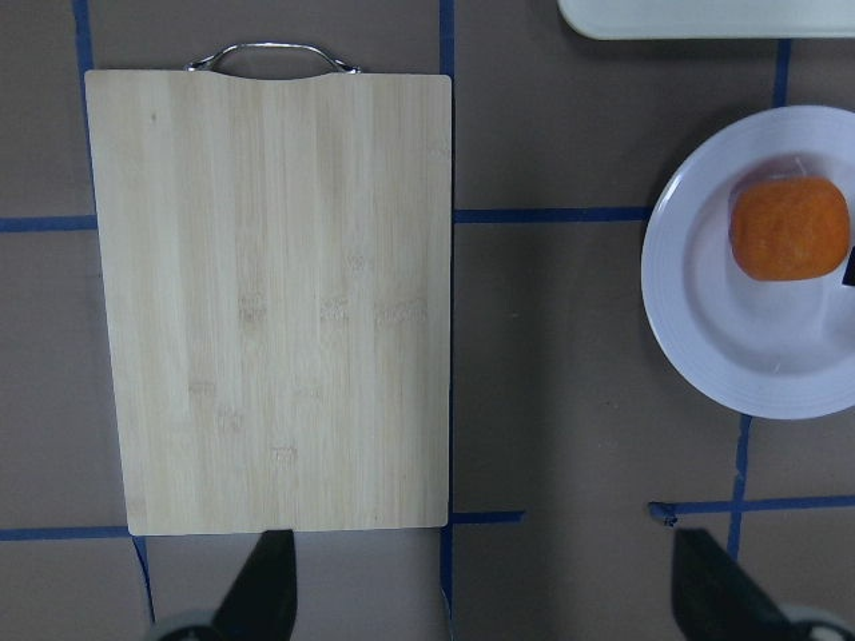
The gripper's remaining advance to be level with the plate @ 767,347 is 32.1 cm.
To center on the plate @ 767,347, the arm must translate right.
